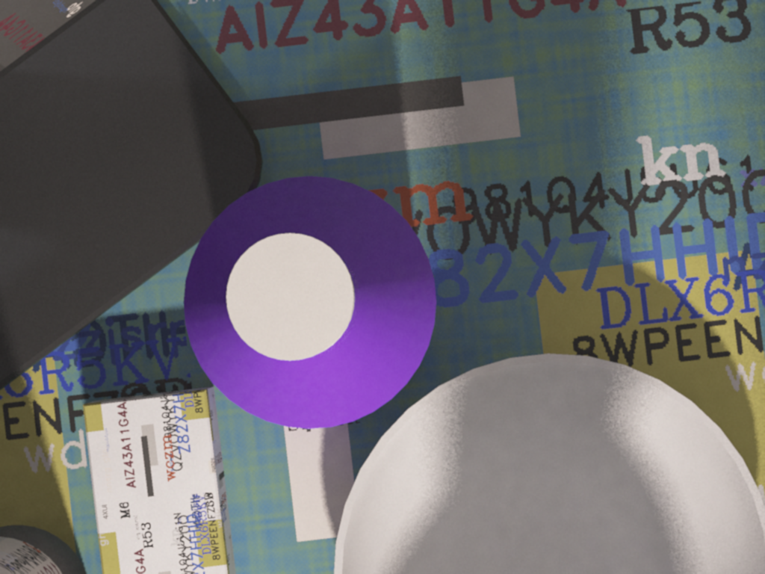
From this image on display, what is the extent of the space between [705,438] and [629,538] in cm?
5.8

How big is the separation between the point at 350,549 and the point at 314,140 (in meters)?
0.17

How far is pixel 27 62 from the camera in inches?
28.03

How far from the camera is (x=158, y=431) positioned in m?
0.69

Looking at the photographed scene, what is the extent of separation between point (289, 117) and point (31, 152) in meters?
0.10

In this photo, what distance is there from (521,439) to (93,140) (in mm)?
209

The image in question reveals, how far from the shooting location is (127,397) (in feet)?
2.30

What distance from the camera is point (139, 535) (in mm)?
685

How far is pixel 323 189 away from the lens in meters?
0.52

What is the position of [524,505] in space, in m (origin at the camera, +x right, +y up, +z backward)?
(0.057, -0.088, -0.715)

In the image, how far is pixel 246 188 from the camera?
711 millimetres

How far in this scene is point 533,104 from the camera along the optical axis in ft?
2.37

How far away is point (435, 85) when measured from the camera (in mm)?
722

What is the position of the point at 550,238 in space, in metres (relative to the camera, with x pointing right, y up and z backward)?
(0.068, 0.020, -0.721)

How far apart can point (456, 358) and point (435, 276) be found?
34mm

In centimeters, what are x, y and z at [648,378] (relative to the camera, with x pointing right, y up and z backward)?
(10.1, -3.5, -67.6)

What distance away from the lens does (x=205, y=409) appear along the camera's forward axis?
686 millimetres
